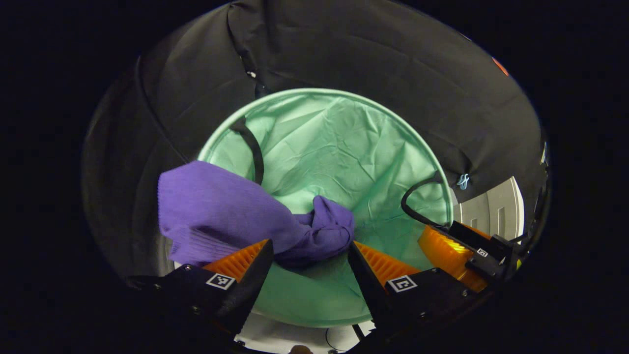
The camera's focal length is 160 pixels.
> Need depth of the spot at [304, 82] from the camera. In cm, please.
61.5 centimetres
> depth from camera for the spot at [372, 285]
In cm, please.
7.3 centimetres
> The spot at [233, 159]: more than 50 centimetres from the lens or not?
No
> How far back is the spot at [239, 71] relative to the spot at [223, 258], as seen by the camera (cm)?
43.5 centimetres
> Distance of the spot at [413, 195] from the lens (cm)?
26.9 centimetres
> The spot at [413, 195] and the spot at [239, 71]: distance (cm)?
89.5 centimetres
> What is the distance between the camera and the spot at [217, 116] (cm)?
64.5 centimetres
